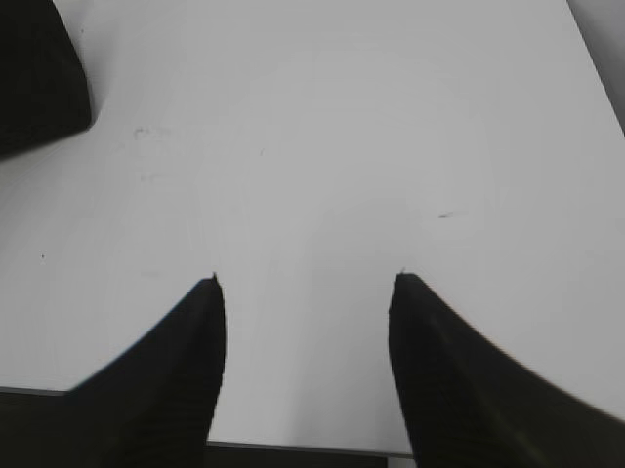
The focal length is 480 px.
Depth ordering question: pixel column 51, row 372 in front of pixel column 107, row 137 relative to the camera? Reply YES or NO. YES
Depth estimate for pixel column 175, row 302, please. Roughly is fine. around 14 inches
Report the point-to-point distance between pixel column 300, row 177 and pixel column 107, row 137. Roughly is fine. around 7 inches
